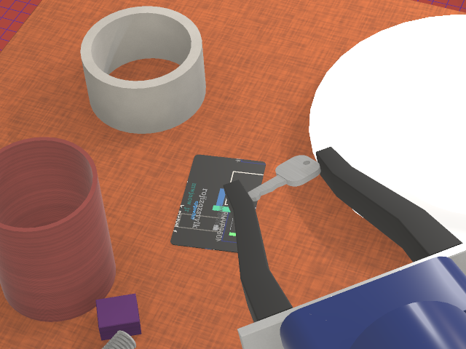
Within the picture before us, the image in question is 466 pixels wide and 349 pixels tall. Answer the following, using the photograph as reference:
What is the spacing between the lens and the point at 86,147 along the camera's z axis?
0.89 metres

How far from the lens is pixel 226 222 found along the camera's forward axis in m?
0.83

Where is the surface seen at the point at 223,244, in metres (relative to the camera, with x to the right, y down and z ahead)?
(-0.007, 0.049, 0.821)

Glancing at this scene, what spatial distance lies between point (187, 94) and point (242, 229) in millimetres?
315

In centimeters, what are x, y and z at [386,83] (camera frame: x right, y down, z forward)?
(11.8, -7.0, 90.8)

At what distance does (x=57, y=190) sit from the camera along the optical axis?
801 millimetres

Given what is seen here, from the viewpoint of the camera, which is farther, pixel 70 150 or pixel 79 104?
pixel 79 104

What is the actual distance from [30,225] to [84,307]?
0.250 feet

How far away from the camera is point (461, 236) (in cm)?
80.0

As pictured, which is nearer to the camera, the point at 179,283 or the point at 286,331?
the point at 286,331

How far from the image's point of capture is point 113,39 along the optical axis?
36.40 inches

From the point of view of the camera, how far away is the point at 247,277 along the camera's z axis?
55.3 centimetres

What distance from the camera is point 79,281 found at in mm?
764

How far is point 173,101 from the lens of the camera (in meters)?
0.88

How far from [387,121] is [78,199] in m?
0.24

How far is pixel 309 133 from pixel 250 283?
1.064 feet

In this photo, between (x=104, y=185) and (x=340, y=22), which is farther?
(x=340, y=22)

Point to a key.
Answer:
[289,175]

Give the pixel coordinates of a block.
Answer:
(118, 315)
